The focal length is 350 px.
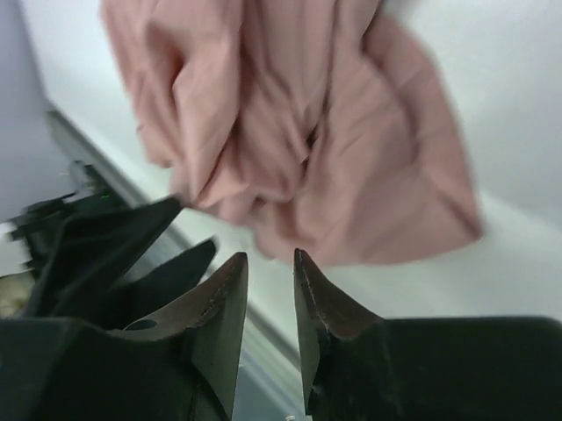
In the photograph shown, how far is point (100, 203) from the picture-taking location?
1.753ft

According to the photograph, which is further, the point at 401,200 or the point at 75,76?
the point at 75,76

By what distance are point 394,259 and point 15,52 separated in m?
0.72

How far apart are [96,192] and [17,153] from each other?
0.27 m

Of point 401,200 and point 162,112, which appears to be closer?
point 401,200

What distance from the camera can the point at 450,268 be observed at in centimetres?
18.7

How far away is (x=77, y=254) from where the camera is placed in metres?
0.22

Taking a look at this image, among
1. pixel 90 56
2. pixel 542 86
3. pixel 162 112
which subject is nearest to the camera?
pixel 542 86

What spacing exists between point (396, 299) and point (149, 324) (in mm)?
182

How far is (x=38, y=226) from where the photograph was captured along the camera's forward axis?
0.46 metres

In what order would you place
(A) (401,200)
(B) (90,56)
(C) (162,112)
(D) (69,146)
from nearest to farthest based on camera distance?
(A) (401,200) → (C) (162,112) → (B) (90,56) → (D) (69,146)

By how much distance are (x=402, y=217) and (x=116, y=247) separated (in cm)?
17.9

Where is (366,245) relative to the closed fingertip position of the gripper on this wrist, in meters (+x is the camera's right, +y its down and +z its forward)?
(0.058, 0.001, 0.070)

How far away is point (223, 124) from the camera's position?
0.20 meters

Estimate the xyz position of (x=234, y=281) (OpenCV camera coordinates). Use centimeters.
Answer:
(-1.5, 2.1, 10.9)

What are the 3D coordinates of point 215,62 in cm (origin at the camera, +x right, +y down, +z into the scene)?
(-3.6, -8.1, 18.5)

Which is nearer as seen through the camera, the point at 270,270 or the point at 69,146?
the point at 270,270

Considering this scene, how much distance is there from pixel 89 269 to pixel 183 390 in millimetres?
187

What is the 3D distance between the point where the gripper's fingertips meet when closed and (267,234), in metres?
0.13

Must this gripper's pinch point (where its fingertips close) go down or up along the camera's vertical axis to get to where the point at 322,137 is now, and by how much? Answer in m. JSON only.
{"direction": "up", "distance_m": 0.064}

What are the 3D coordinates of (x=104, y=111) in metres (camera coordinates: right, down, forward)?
(-0.230, -0.130, 0.443)

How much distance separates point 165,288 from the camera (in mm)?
261

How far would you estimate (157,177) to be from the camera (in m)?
0.40

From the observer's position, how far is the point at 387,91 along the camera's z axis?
17.3 cm

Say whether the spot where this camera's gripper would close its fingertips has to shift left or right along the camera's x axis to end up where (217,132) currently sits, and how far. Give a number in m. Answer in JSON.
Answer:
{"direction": "left", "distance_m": 0.033}

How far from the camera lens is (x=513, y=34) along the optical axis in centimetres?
13.1

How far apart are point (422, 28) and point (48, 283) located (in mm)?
242
